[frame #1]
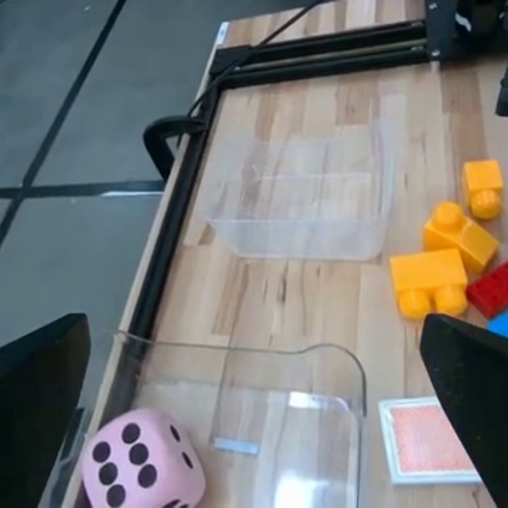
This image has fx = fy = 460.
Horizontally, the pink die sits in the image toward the left.
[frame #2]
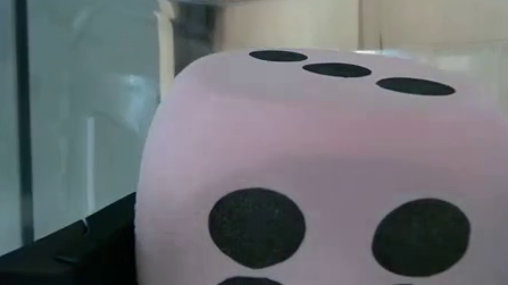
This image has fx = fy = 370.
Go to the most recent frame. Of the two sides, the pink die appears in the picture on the right.
